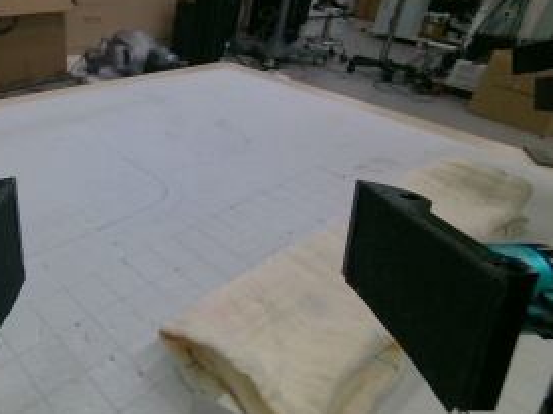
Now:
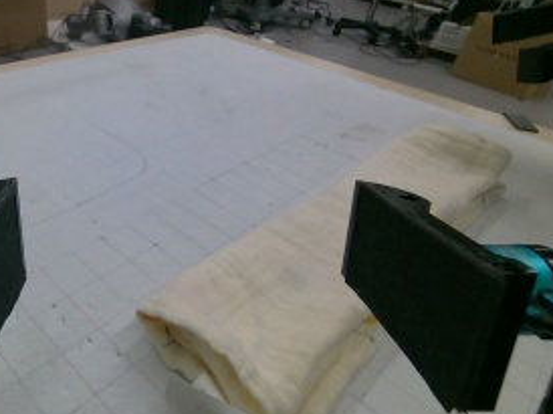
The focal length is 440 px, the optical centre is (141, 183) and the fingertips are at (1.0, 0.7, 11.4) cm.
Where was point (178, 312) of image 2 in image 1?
[200, 331]
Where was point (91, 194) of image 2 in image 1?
[113, 219]
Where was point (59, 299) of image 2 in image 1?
[82, 319]
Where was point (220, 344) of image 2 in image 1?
[243, 364]
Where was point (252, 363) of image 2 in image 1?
[274, 384]
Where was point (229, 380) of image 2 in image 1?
[252, 400]
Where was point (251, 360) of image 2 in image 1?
[274, 382]
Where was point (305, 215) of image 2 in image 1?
[324, 242]
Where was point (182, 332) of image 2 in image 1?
[204, 352]
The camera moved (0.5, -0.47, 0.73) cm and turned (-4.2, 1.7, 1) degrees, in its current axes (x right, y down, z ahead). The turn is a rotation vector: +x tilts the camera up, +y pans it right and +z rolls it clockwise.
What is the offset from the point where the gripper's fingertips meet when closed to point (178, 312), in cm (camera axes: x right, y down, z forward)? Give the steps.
In image 1: (200, 331)
Lens distortion: small
With the camera's turn undone = (200, 331) rotated by (4.2, -1.7, -1) degrees = (188, 295)
Parallax in y = 295 - 312 = -17 px
Pixels from centre = 295 - 183 = 112 px
Depth = (focal length · move down - pixels from centre · move ahead) / parallax = (440 · (-0.47) - 112 · 0.73) / (-17) = (-206.8 - 81.76) / (-17) = -288.56 / (-17) = 17.0 cm
Right of the camera = (x - centre x) · depth / focal length = (178 - 141) · 17.0 / 440 = 1.4 cm
Down from the camera = (y - centre y) · depth / focal length = (312 - 183) · 17.0 / 440 = 5.0 cm
From the fingertips = (right, down, depth) - fingertips = (1.4, 5.0, 17.0) - (1.0, 0.7, 11.4) = (0.4, 4.3, 5.6) cm
Between the fingers? no
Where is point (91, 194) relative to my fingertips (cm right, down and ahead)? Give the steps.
In image 1: (113, 219)
Lens distortion: small
With the camera's turn undone = (113, 219) rotated by (4.2, -1.7, -1) degrees = (100, 187)
Parallax in x = 100 - 91 = 9 px, too small to triangulate
Depth by eye ≈ 28.4 cm
Right of the camera = (x - centre x) · depth / focal length = (91 - 141) · 28.4 / 440 = -3.2 cm
Down from the camera = (y - centre y) · depth / focal length = (194 - 183) · 28.4 / 440 = 0.7 cm
From the fingertips = (right, down, depth) - fingertips = (-3.2, 0.7, 28.4) - (1.0, 0.7, 11.4) = (-4.2, 0.0, 17.0) cm
Between the fingers? no
